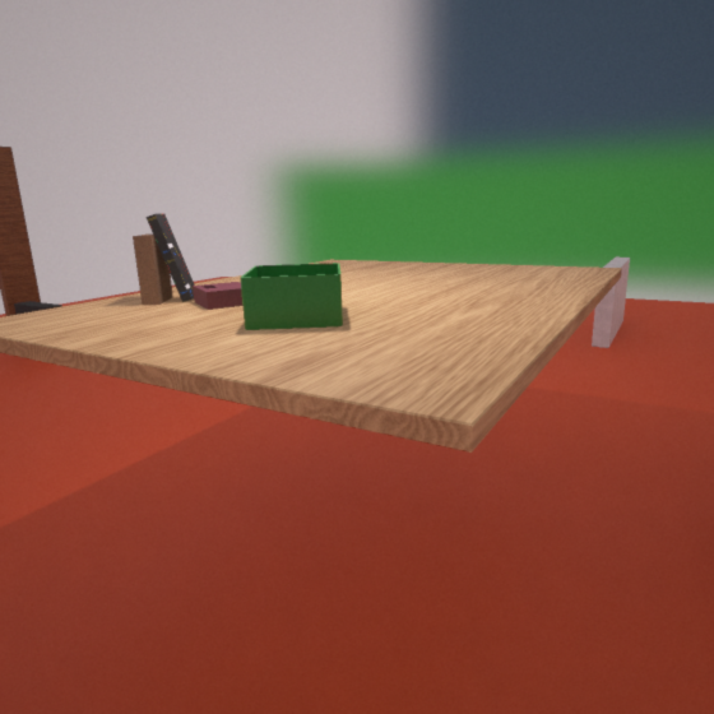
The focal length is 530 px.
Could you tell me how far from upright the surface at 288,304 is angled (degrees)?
Around 0 degrees.
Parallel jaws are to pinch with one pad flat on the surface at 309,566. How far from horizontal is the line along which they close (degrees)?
Around 90 degrees.
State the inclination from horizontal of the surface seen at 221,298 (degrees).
Around 90 degrees.
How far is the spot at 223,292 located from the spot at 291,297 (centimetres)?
Around 27.6 centimeters.
